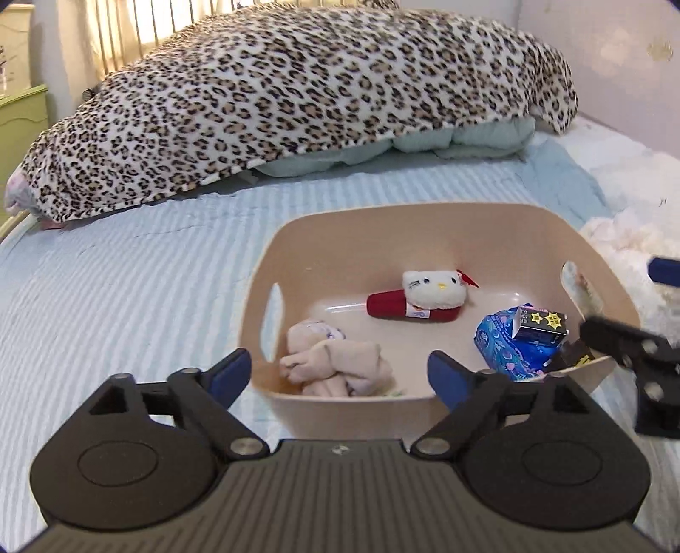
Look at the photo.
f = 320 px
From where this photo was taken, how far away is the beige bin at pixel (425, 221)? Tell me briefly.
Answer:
Estimated at 31.1 cm.
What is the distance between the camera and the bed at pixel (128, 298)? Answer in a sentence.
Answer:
It's roughly 37.5 cm from the lens.
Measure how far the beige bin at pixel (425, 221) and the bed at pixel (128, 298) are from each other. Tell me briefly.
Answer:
Around 40.1 cm.
